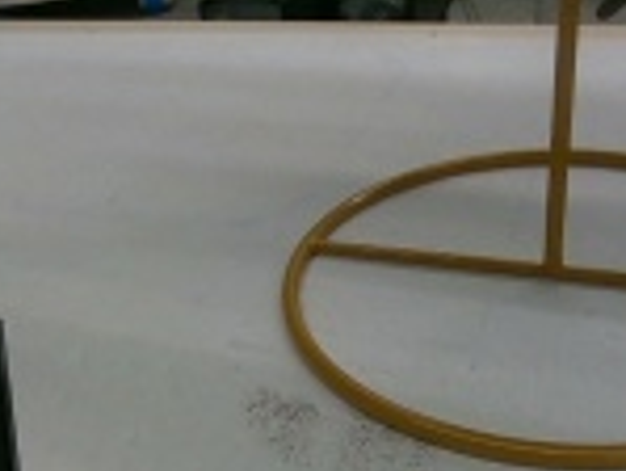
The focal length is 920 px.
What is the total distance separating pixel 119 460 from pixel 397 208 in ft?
0.456

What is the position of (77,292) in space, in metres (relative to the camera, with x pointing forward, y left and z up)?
(0.288, 0.075, -0.018)

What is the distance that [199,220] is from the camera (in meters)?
0.322

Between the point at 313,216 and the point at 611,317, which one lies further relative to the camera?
the point at 313,216

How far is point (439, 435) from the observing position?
208 millimetres

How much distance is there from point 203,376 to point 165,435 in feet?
0.078

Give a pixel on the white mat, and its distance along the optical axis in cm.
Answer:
[27,187], 36.3 cm

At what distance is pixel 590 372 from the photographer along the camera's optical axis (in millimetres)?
228

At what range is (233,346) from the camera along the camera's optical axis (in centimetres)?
25.3

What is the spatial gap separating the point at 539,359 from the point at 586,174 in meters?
0.109

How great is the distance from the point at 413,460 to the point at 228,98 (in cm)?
25.3

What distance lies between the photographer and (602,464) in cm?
19.7

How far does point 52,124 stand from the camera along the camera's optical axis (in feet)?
1.374

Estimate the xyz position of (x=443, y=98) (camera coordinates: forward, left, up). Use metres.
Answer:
(0.397, -0.055, 0.057)

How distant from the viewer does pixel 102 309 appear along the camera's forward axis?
27.6cm

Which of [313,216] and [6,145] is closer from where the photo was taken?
[313,216]

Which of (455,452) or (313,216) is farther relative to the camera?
(313,216)

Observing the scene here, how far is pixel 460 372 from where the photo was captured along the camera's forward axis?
23.3 centimetres
